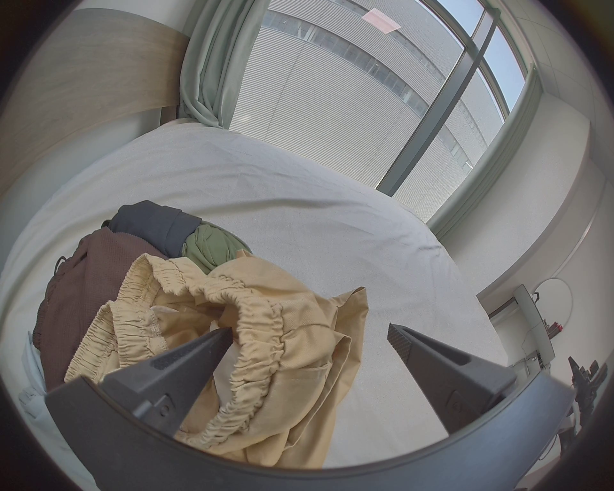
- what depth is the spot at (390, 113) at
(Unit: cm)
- 92.4cm
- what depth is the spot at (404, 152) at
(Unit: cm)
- 112.8cm
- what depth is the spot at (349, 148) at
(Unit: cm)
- 109.9cm
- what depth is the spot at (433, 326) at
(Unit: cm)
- 36.3cm
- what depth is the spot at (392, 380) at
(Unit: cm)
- 22.2cm
